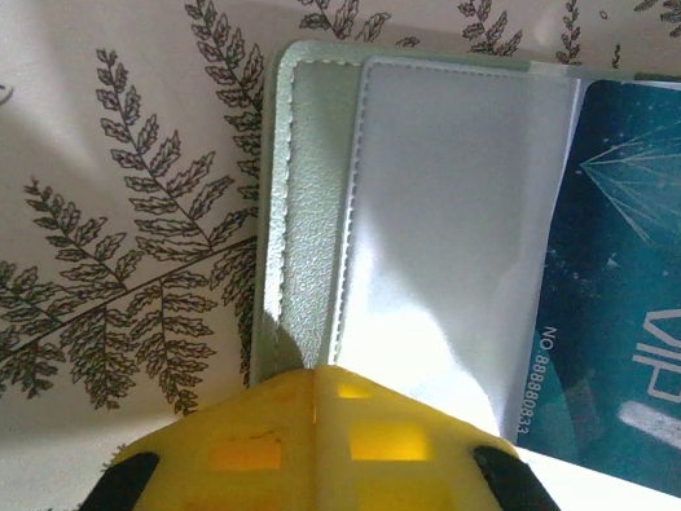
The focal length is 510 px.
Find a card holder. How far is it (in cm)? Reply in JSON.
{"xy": [308, 157], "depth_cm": 8.6}
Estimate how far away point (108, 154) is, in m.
0.074
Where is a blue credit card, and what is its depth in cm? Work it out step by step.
Pixel: (645, 287)
Opposite edges: (616, 82), (616, 475)
Apparent size = 475 − 82 = 393 px
Real size ≈ 8.9 cm
Distance from the camera = focal length × real size / apparent size = 510 × 8.9 / 393 = 11.5 cm
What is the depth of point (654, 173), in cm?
10.4
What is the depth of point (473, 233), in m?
0.104
